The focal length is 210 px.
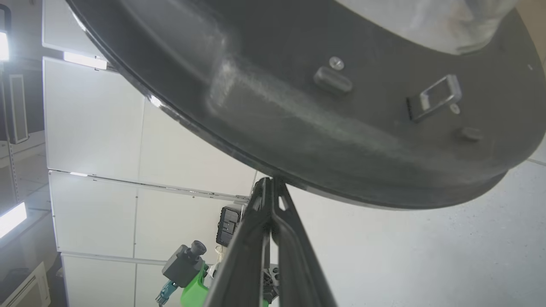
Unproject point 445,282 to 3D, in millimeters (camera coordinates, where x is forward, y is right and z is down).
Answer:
(438, 381, 285)

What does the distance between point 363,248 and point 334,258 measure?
0.138m

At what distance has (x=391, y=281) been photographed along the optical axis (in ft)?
1.780

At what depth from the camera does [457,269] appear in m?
0.426

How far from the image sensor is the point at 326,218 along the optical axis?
86.2 cm

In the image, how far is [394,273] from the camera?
542 millimetres

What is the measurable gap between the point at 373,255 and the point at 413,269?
126 mm

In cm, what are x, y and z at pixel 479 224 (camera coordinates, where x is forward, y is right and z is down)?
(41.8, 43.4, 15.0)

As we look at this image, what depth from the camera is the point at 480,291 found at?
0.379 metres

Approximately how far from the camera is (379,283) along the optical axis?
0.569 m

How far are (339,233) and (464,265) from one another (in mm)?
391

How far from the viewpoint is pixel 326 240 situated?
820 mm

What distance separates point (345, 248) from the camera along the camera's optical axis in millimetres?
732

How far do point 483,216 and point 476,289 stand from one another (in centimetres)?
14.4

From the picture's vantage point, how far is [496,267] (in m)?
0.370

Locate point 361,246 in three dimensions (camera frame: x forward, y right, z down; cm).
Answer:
(66.9, 29.1, 30.4)
